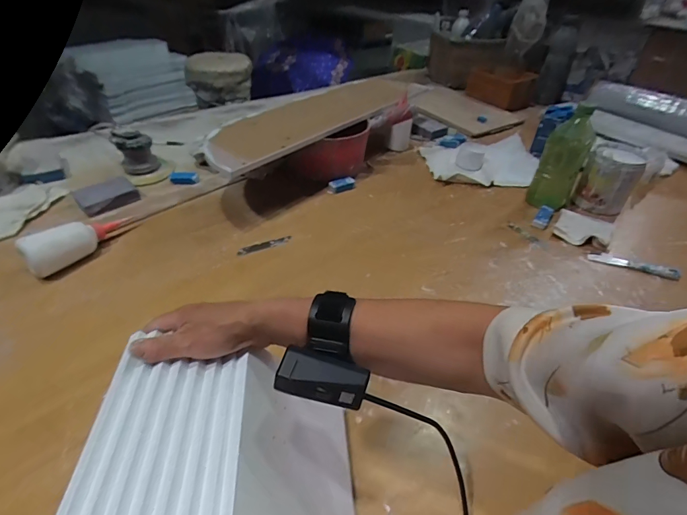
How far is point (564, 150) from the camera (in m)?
0.744
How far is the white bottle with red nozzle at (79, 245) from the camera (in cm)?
62.4
